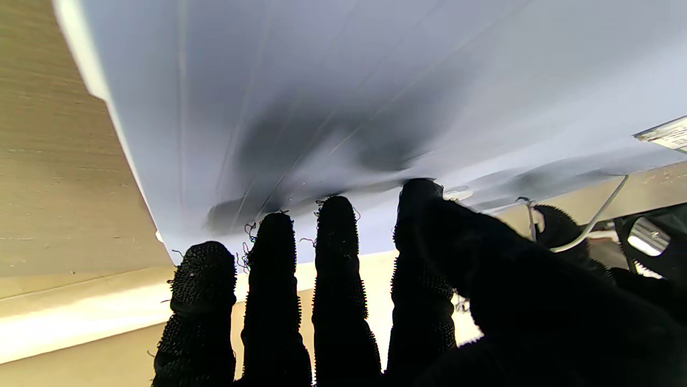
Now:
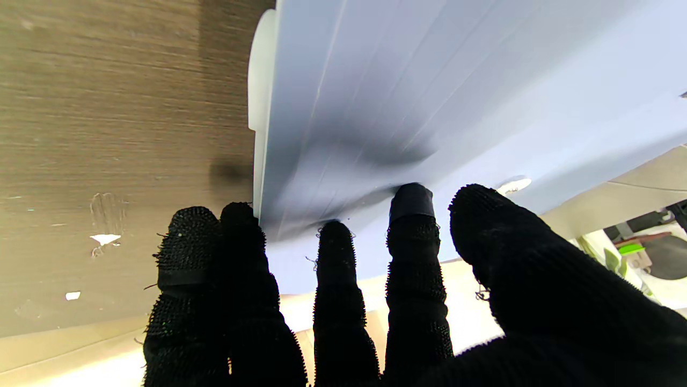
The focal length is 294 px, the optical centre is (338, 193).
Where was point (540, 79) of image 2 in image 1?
[460, 101]
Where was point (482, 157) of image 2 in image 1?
[403, 172]
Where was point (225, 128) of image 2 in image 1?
[77, 104]
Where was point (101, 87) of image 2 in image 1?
out of view
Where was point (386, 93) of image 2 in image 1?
[255, 96]
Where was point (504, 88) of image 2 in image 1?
[414, 107]
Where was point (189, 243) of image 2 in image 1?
on the gripper
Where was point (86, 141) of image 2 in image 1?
out of view
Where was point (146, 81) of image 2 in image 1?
out of view
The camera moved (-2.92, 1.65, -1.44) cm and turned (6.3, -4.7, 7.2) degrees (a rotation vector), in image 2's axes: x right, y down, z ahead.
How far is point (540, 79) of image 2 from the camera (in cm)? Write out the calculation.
Match in image 1: (460, 101)
Lens distortion: small
Without the rotation = (460, 101) rotated by (-6.3, 4.7, -7.2) degrees = (474, 117)
Shift in x = 474 - 540 = -66 px
Pixels from centre = 474 - 338 = 136 px
Depth = (focal length * move right - pixels from centre * move ahead) / shift = (294 * (-2.92) - 136 * (-1.44)) / (-66) = (-858.48 - (-195.84)) / (-66) = -662.64 / (-66) = 10.0 cm
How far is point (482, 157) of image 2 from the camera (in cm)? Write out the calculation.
Match in image 1: (403, 172)
Lens distortion: small
Without the rotation = (403, 172) rotated by (-6.3, 4.7, -7.2) degrees = (427, 195)
Shift in x = 427 - 482 = -55 px
Pixels from centre = 427 - 338 = 89 px
Depth = (focal length * move right - pixels from centre * move ahead) / shift = (294 * (-2.92) - 89 * (-1.44)) / (-55) = (-858.48 - (-128.16)) / (-55) = -730.32 / (-55) = 13.3 cm
